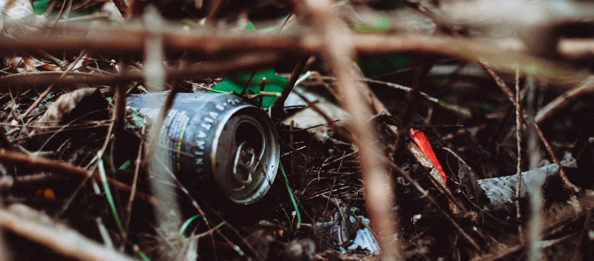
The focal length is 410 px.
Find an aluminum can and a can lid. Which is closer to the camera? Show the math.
Aluminum can: pixel (217, 144), depth ~ 20.3 cm
Can lid: pixel (245, 154), depth ~ 22.7 cm
Comparison: 20.3 < 22.7
Answer: aluminum can
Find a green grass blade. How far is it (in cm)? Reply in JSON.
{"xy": [108, 192], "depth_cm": 18.4}
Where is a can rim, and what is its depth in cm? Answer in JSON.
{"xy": [268, 147], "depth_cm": 24.3}
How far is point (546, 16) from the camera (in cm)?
13.5
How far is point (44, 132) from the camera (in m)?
0.219
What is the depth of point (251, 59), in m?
0.146
